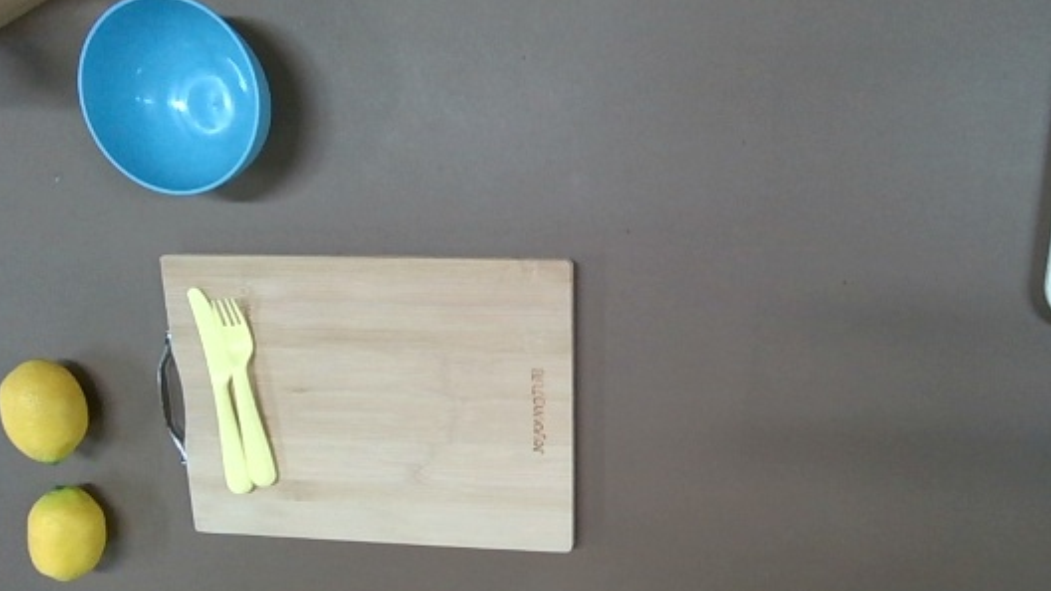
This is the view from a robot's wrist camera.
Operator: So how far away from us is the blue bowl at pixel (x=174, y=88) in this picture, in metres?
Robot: 0.570 metres
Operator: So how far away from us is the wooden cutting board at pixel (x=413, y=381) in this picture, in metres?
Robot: 0.613 metres
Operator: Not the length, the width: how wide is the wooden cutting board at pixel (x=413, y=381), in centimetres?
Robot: 32.1 centimetres
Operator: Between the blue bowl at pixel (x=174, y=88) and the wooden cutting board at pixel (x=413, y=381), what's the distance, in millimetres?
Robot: 279 millimetres
